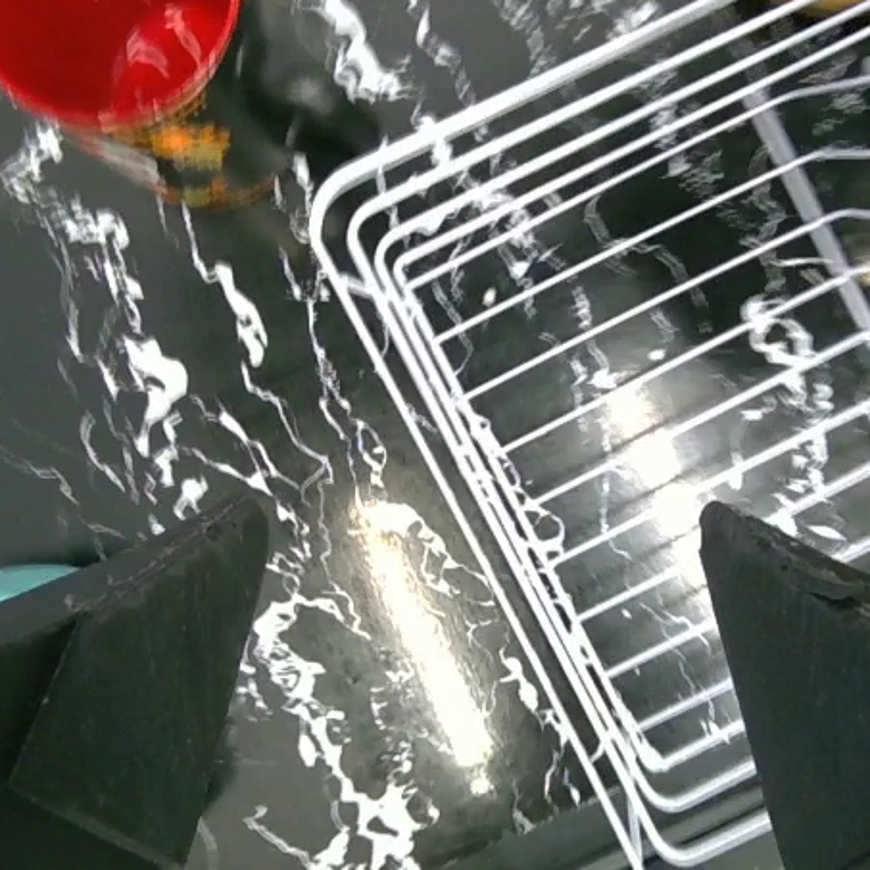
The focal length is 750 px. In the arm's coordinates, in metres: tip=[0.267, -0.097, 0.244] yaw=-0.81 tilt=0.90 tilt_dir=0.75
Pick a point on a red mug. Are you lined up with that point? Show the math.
Red mug: pixel (100, 25)
Where the gripper would land, going straight down: (485, 469)
Gap right in the image ≈ -0.178 m
Gap up in the image ≈ 0.201 m
Image right, in the arm's axes = (cos(yaw), sin(yaw)) = (cos(-0.81), sin(-0.81)) = (0.689, -0.724)
Image up, in the arm's axes = (-sin(yaw), cos(yaw)) = (0.724, 0.689)
Move = gap right × image right + gap up × image up = -0.178 × (0.689, -0.724) + 0.201 × (0.724, 0.689) = (0.023, 0.267) m
New position = tip + move = (0.267, -0.097) + (0.023, 0.267) = (0.290, 0.170) m
Length of the move = √(0.023² + 0.267²) = 0.268 m
Lined up (within 0.02 m)? 0.268 ≥ 0.02, so no
